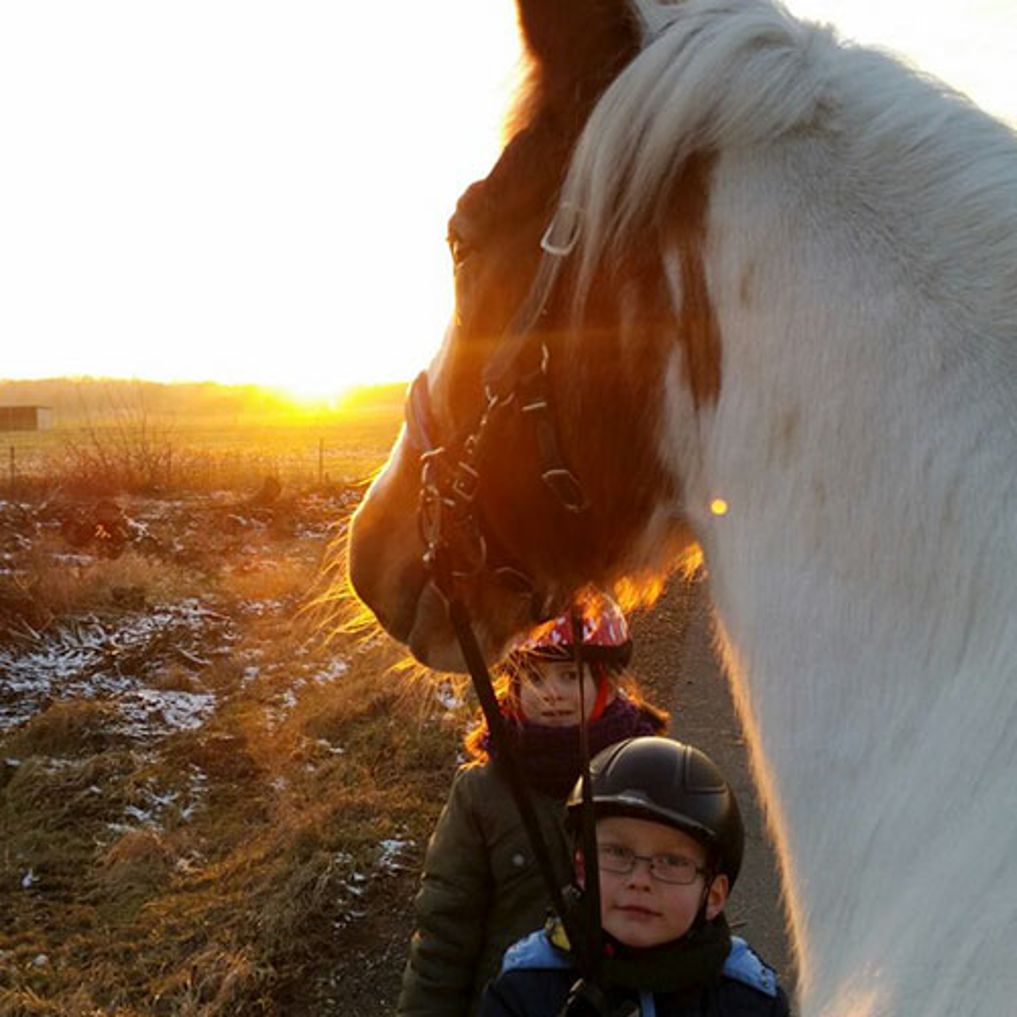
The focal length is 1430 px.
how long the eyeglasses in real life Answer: 0.5 feet
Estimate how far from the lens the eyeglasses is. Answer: 6.1 feet
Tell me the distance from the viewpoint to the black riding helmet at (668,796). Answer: 6.1 feet
